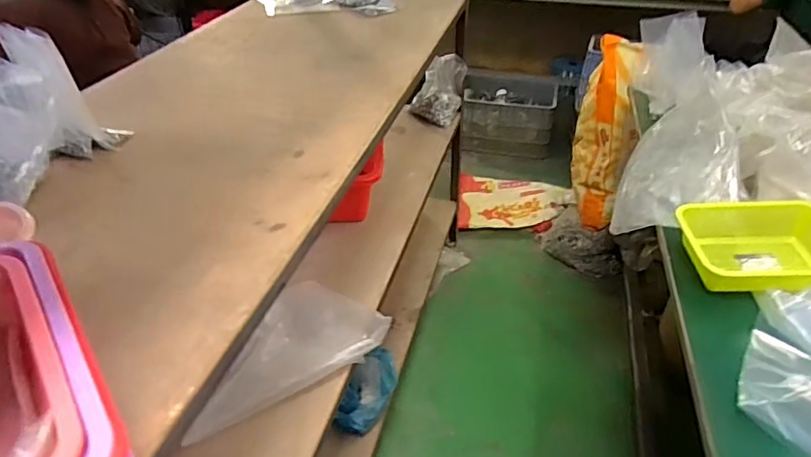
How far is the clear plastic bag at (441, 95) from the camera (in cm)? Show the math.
Endpoints: (458, 56), (427, 122)
Actual size ≈ 24.1 cm
Apparent size = √((458 - 427)² + (122 - 56)²) = 73 px
Focal length ≈ 530 px
Depth = focal length × actual size / apparent size = 530 × 24.1 / 73 = 175.0 cm
